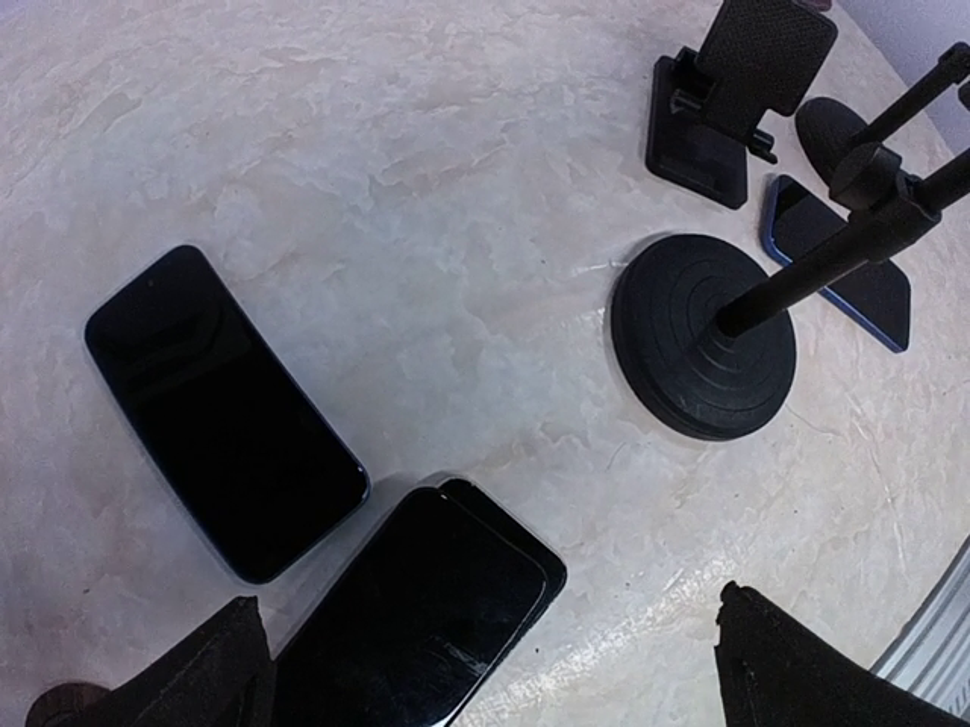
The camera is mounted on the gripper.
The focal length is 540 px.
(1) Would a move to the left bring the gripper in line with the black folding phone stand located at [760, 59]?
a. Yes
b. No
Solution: b
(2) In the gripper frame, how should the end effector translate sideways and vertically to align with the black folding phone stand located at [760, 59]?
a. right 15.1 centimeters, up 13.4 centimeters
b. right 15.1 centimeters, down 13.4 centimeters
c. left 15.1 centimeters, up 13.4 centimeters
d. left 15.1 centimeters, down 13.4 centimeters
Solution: a
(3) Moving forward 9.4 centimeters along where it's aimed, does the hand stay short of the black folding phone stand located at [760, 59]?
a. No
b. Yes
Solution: b
